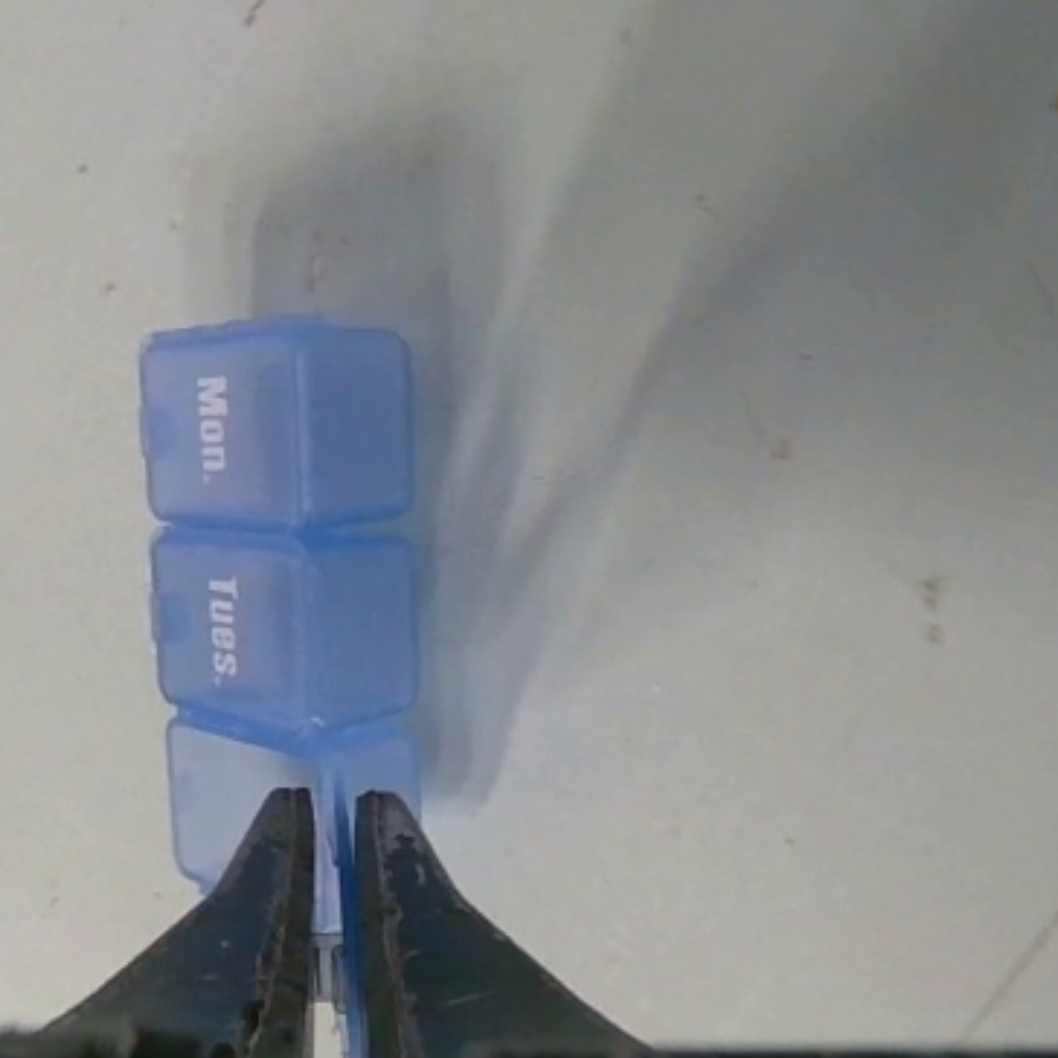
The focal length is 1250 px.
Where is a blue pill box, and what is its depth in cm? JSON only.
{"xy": [268, 393], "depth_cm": 16.4}
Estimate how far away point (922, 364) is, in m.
0.146
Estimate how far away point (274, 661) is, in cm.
17.3
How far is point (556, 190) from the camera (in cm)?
16.6
